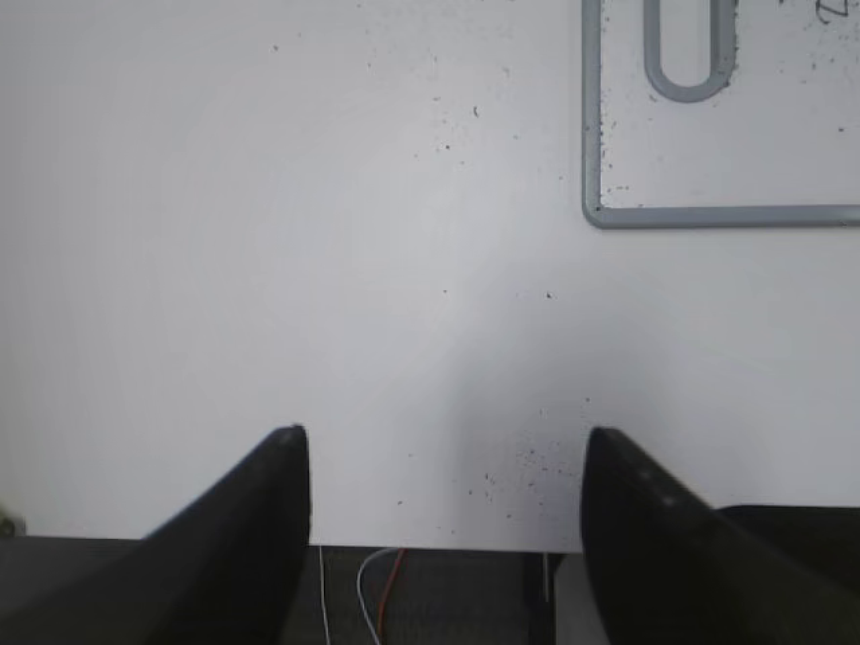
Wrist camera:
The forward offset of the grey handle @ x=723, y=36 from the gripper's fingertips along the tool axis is 22.6 centimeters.
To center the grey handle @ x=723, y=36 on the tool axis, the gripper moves 12.8 centimeters right and 8.0 centimeters up.
